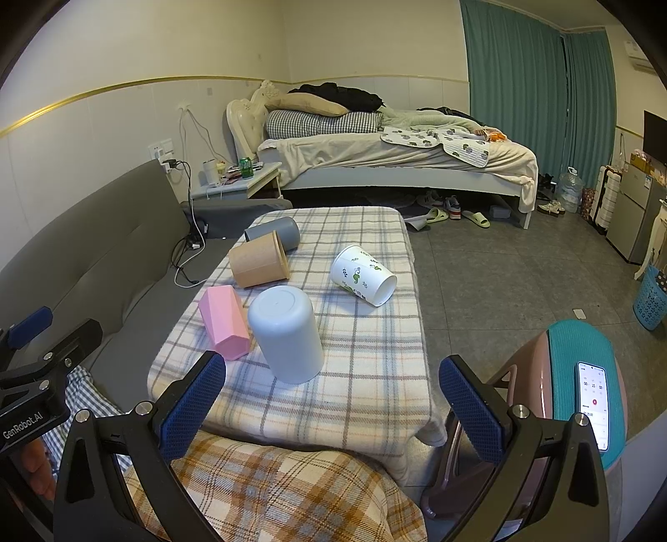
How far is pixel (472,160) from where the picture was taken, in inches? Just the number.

52.3

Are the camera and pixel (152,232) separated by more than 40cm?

yes

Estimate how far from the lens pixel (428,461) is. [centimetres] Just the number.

57.7

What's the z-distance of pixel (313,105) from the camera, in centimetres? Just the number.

154.7

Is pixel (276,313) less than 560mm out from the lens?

yes

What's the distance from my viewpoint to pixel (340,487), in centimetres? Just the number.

17.4

